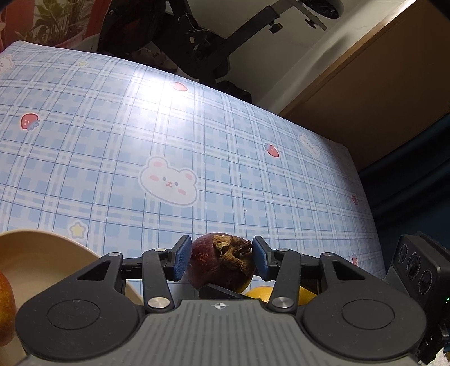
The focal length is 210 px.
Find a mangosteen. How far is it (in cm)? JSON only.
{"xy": [222, 263], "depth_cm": 13.8}
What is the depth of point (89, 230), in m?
0.156
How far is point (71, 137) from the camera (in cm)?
17.6
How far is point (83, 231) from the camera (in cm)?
15.3
